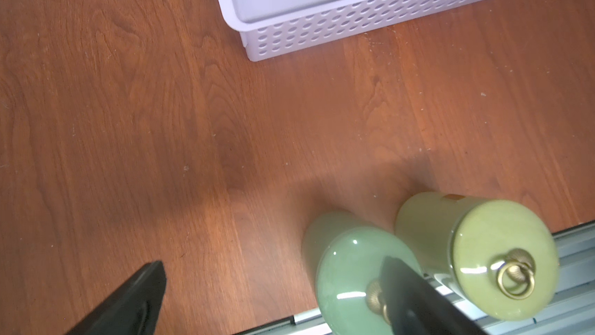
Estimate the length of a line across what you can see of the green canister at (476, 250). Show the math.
Actual size ≈ 7.6 cm
Opposite edges: (451, 289), (511, 201)
Size in pixels = sqrt((511 - 451)^2 + (289 - 201)^2) = 107 px
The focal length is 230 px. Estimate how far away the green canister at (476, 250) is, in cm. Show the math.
Depth = focal length * actual size / size in pixels = 230 * 7.6 / 107 = 16.3 cm
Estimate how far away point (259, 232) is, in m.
0.252
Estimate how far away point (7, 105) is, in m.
0.260
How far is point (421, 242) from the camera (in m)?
0.209
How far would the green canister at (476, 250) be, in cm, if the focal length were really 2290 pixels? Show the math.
Depth = focal length * actual size / size in pixels = 2290 * 7.6 / 107 = 162.7 cm
